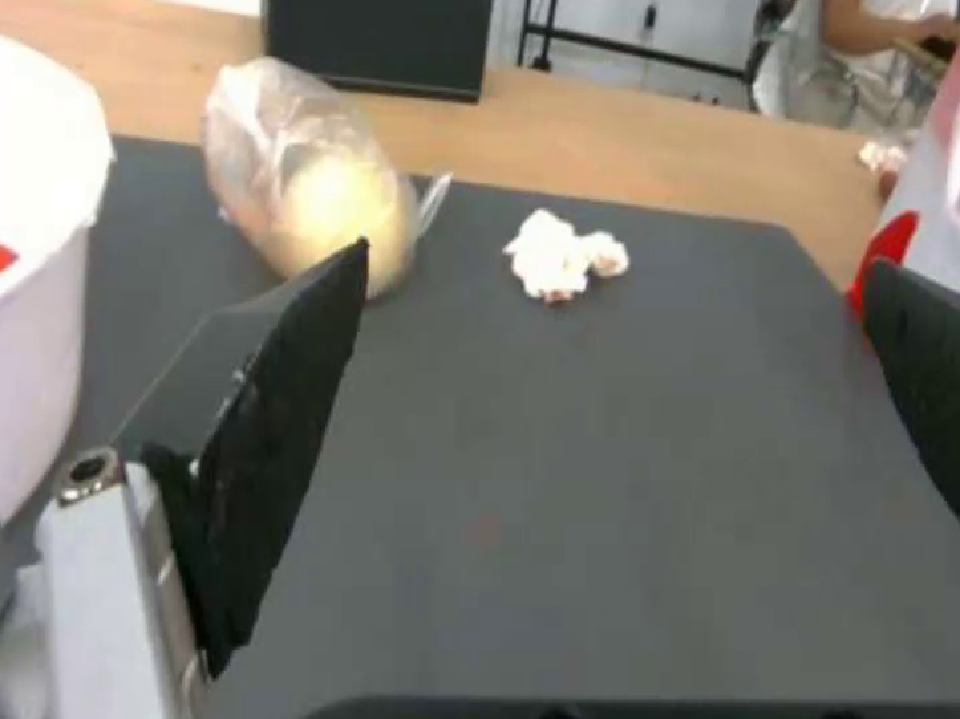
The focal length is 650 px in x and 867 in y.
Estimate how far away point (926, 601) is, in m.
0.321
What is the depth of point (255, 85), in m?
0.357
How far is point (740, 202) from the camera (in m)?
0.643
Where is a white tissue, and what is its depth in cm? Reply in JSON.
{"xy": [553, 260], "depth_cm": 42.5}
